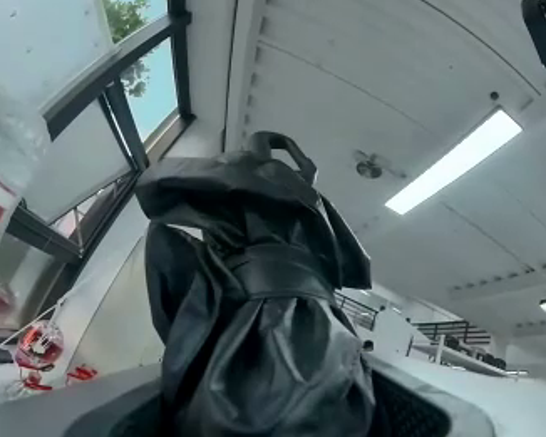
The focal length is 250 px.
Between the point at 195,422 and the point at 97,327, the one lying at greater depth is the point at 97,327.
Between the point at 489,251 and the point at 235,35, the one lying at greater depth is the point at 489,251.
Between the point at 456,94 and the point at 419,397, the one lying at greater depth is the point at 456,94.
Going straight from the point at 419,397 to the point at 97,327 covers 1.84 meters.
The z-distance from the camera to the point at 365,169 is 1.74 meters.
